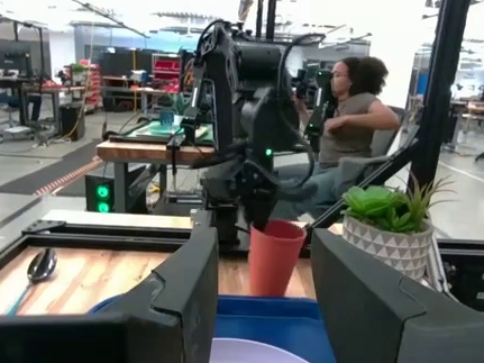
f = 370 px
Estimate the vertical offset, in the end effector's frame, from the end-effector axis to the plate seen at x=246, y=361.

25.7 cm down.

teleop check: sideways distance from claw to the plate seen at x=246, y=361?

0.5 cm left.

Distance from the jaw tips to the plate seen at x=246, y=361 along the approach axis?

20.6 cm.

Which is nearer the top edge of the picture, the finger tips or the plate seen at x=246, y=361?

The finger tips.

